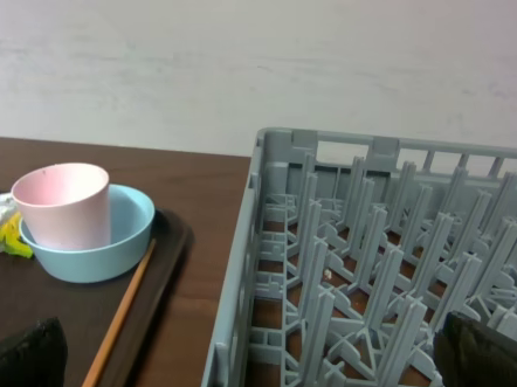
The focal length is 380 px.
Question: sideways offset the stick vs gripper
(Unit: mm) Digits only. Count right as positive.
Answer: -104

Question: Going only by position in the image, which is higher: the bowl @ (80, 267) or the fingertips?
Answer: the bowl @ (80, 267)

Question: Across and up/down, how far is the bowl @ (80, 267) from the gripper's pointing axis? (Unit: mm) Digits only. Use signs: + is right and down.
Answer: [-142, 109]

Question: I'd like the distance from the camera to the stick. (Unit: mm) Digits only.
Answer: 277

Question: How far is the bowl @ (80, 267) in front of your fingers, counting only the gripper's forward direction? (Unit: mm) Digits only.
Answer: 201

